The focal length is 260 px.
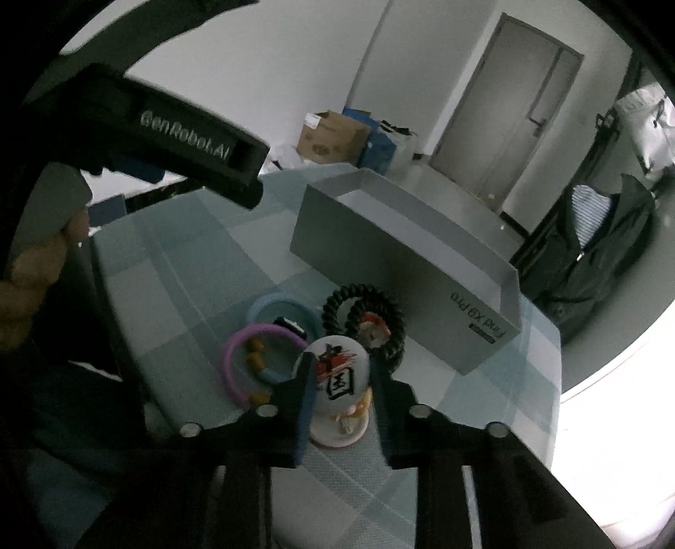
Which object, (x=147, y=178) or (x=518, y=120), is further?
(x=518, y=120)

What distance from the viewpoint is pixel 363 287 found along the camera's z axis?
163 mm

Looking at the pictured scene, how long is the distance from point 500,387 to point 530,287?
15.29 inches

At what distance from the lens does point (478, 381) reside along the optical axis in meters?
0.183

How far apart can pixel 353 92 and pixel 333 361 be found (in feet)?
4.872

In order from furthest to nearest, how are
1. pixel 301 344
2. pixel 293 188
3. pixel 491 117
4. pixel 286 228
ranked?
pixel 491 117 → pixel 293 188 → pixel 286 228 → pixel 301 344

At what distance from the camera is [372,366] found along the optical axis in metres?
0.112

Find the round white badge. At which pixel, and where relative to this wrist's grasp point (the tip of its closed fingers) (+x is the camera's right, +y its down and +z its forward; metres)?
(338, 372), offset (-0.004, 0.001, -0.007)

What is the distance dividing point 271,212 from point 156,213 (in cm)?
11.5

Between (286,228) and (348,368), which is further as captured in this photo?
(286,228)

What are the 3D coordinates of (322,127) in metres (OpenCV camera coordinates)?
(-0.093, -0.717, 0.961)

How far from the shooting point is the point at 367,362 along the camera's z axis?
123mm

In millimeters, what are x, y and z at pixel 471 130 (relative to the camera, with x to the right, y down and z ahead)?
(1172, -1504, 1853)

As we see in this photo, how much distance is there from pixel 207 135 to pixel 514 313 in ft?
0.678

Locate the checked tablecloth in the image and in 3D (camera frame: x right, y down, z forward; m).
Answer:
(177, 304), at (-0.107, 0.007, 0.143)

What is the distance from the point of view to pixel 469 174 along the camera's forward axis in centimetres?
207.5

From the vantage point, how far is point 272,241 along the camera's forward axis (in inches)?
8.32

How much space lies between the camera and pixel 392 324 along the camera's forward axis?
6.23 inches

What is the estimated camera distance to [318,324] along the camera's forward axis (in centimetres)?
16.3

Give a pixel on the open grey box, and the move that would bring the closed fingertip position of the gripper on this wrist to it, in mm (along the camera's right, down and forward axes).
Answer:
[405, 258], offset (38, -59, 32)
